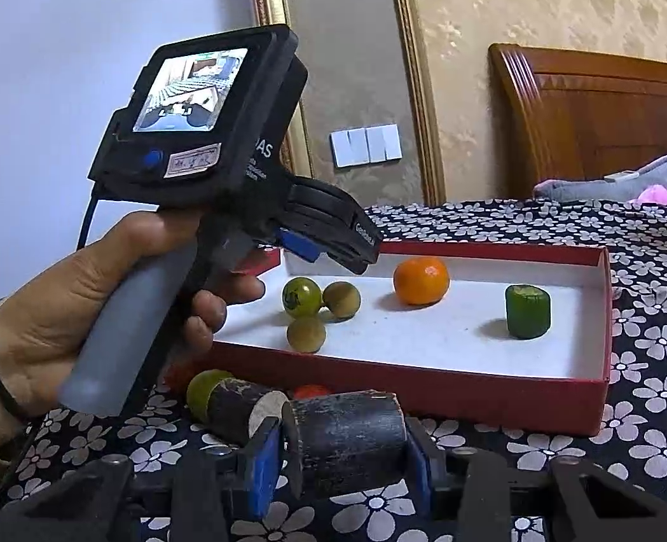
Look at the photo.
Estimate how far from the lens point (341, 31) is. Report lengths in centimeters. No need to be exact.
roughly 108 cm
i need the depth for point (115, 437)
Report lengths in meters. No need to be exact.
roughly 0.25 m
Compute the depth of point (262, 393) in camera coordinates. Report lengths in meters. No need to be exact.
roughly 0.23 m
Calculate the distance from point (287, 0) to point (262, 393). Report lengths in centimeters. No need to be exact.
roughly 109 cm
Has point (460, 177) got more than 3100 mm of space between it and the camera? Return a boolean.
false
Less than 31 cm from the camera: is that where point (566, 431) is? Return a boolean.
true
